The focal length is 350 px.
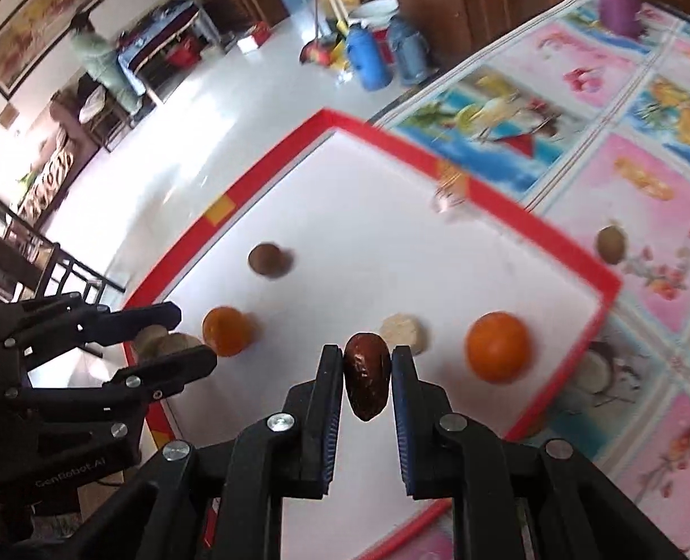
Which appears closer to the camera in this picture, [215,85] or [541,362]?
[541,362]

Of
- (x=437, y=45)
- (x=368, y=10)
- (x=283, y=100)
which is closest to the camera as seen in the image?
(x=437, y=45)

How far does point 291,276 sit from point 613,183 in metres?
0.25

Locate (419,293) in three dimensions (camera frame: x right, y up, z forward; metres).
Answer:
(0.044, -0.008, 0.202)

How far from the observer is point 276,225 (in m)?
0.27

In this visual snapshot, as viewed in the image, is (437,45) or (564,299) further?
(437,45)

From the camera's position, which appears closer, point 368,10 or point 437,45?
point 437,45

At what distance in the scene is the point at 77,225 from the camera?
238.4 cm

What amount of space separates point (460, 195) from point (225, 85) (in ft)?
9.19

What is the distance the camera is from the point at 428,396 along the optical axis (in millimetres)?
94

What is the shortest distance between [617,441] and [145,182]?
2.60 meters

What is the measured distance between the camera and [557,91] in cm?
24.5

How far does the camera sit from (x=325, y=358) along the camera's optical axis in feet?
0.37

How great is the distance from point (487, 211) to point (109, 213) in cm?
270.7

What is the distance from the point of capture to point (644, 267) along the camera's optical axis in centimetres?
16.2

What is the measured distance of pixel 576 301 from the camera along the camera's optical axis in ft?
0.54

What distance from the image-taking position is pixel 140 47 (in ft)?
7.45

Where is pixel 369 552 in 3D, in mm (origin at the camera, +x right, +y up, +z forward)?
(10, -144, 142)

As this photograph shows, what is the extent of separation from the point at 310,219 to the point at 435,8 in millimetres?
1498

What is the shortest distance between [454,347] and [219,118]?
7.775 ft

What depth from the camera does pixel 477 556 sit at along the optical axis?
0.135 ft

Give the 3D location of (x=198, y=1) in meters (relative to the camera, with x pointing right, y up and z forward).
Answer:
(-1.895, 3.384, 3.004)

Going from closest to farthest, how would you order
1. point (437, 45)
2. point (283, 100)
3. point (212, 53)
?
point (437, 45), point (283, 100), point (212, 53)
